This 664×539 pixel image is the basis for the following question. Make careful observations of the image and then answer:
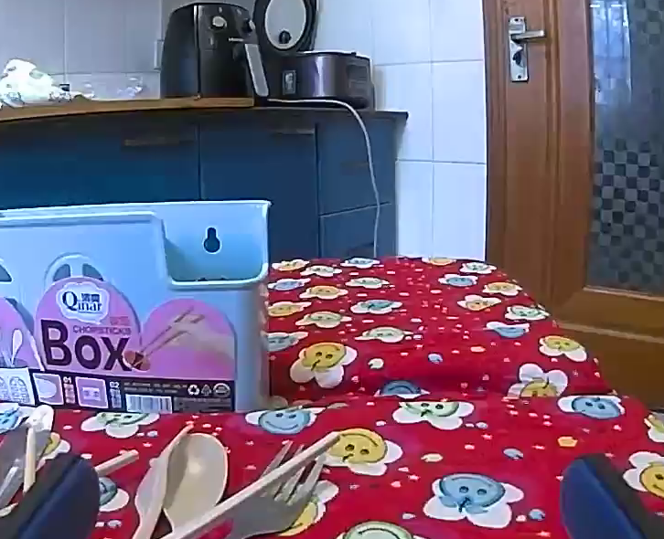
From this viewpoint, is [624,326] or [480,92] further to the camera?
[480,92]

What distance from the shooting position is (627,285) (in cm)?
134.3

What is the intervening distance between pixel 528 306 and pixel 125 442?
333 millimetres

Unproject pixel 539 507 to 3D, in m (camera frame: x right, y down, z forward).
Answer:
(0.080, 0.091, 0.191)

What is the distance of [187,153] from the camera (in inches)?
40.32

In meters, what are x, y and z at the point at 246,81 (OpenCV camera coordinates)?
(-0.212, -0.470, 1.335)

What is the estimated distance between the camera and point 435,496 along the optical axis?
20.5 centimetres

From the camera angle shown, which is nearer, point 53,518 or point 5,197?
point 53,518

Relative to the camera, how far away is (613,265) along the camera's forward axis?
1.355 m

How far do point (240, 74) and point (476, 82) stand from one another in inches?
25.72

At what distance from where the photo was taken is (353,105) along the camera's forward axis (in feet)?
5.068

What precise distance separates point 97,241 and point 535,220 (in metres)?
1.359

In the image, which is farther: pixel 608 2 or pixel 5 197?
pixel 608 2

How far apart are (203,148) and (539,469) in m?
0.958

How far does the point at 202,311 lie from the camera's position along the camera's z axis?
0.280 metres

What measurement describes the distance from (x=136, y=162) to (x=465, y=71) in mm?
990

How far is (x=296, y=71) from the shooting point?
1511mm

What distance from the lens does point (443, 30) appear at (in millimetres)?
1503

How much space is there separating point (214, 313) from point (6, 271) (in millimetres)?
124

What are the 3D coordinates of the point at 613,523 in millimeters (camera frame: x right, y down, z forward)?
(48, 43, 80)

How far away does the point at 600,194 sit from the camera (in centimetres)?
133.6

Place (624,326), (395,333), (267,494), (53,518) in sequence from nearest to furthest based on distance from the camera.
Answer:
1. (53,518)
2. (267,494)
3. (395,333)
4. (624,326)

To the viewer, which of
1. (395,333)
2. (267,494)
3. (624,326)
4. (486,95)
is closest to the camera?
(267,494)
